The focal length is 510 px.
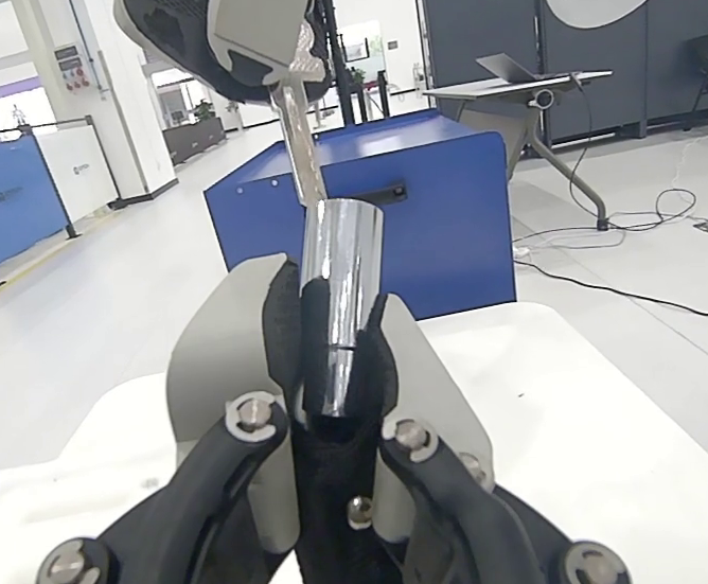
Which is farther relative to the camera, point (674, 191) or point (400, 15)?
point (400, 15)

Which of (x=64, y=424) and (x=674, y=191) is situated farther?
(x=674, y=191)

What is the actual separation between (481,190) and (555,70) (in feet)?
12.83

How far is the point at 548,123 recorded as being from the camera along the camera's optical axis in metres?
4.07

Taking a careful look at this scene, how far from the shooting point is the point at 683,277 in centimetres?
194.5

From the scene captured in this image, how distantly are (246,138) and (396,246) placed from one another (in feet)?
24.34

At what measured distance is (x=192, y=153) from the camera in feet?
24.58

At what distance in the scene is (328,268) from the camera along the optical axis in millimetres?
125

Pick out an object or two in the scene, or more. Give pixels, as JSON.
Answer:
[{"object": "cable lock", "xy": [339, 260]}, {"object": "key", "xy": [297, 153]}]

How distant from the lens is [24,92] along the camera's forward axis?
5.95 metres

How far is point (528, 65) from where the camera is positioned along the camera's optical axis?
399.2 cm

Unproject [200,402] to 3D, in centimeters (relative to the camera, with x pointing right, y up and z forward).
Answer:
(-2.9, -2.1, 9.6)

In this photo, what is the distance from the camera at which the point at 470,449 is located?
90mm

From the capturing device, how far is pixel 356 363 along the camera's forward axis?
0.11 metres

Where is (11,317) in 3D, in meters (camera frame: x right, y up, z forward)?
(-2.128, -0.155, 3.034)

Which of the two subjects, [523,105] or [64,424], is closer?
[64,424]

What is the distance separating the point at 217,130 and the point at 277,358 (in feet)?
26.99
